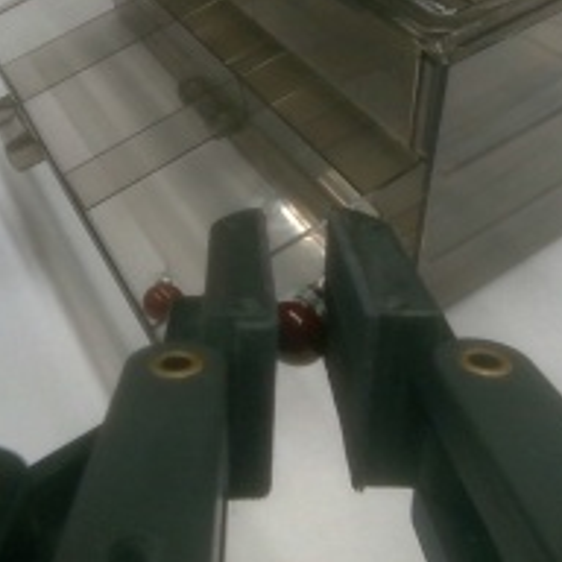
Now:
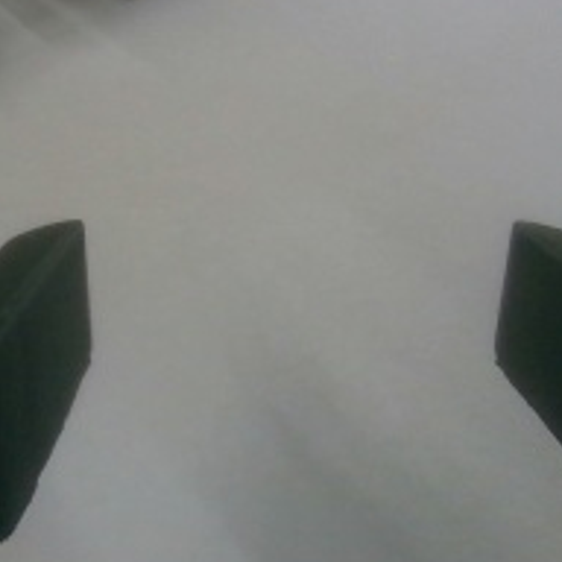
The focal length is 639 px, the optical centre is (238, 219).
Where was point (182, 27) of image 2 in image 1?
hidden
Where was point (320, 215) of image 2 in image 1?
out of view
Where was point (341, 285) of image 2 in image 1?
out of view
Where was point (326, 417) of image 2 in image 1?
out of view
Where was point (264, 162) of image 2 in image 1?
out of view
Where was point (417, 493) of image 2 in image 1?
out of view
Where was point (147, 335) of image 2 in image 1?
out of view
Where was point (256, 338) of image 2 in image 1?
out of view
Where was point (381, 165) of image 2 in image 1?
out of view
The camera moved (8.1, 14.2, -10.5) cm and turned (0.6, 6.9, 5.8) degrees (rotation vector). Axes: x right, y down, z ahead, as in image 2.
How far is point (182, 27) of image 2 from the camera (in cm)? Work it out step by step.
Same point in image 1: hidden, so can't triangulate
Depth by eye ≈ 28.7 cm
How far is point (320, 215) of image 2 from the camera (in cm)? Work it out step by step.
Same point in image 1: out of view, so can't triangulate
Depth by eye ≈ 21.0 cm
